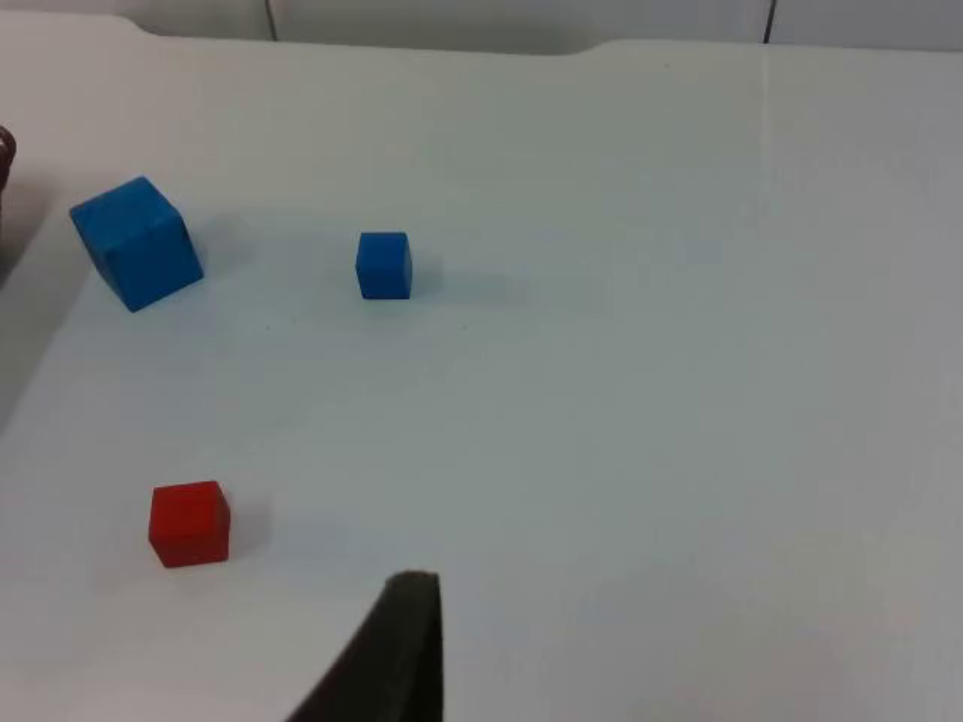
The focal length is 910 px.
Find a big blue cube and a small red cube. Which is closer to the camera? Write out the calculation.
Big blue cube: pixel (139, 244), depth ≈ 52.7 cm
Small red cube: pixel (190, 525), depth ≈ 42.5 cm
Depths: 42.5 < 52.7
Closer: small red cube
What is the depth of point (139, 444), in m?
0.493
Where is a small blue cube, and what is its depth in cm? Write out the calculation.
Location: (385, 266)
Opposite edges: (383, 232), (383, 300)
Apparent span = 300 - 232 = 68 px
True span ≈ 4.0 cm
Depth = focal length · true span / apparent span = 910 · 4.0 / 68 = 53.5 cm
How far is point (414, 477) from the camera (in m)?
0.472
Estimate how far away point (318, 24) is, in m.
0.762
